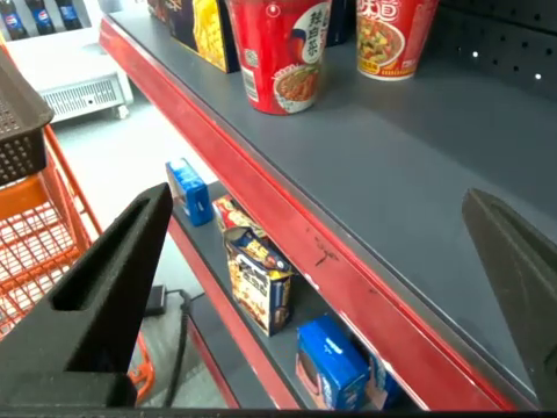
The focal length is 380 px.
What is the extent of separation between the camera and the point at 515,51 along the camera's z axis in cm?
38.8

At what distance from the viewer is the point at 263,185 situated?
1.055ft

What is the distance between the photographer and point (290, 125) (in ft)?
1.21

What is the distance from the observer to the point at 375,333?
245 millimetres

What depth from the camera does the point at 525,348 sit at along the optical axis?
90 millimetres

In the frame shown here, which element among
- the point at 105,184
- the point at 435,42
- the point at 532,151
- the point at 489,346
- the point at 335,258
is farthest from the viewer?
the point at 105,184

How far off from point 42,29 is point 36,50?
143 mm

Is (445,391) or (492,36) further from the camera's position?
(492,36)

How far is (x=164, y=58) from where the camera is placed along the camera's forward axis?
1.623 feet

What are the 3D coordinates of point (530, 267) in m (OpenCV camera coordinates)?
(0.059, 0.014, 0.087)

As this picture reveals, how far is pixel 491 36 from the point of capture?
0.40m

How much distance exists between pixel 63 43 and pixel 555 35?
6.316ft

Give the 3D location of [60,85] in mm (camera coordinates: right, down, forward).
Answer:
(-1022, -583, 1830)

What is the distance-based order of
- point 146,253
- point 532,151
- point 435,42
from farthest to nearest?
point 435,42
point 532,151
point 146,253

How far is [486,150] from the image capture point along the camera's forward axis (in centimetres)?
33.7

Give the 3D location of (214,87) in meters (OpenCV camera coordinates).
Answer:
(-0.071, -0.135, 0.429)

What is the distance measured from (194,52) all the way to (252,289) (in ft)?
1.20

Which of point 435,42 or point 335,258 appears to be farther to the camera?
point 435,42

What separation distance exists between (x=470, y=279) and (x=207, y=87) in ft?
1.09

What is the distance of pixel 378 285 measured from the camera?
0.24 metres

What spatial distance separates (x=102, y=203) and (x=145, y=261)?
1.66m

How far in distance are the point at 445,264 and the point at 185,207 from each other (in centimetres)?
69.1

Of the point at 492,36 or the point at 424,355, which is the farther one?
the point at 492,36
